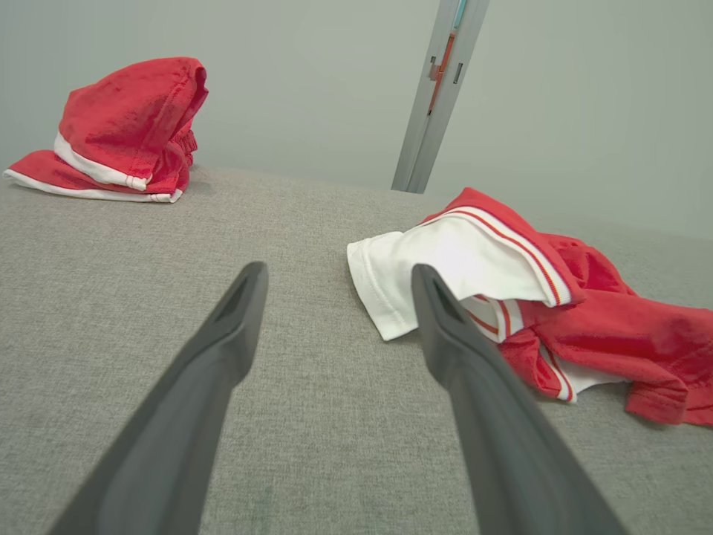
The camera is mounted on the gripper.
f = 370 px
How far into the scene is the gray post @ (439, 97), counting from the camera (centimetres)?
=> 68.1cm
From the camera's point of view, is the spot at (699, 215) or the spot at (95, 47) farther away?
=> the spot at (699, 215)
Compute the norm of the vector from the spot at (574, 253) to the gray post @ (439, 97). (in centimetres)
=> 49.9cm
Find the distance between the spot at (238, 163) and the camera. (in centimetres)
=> 71.4cm
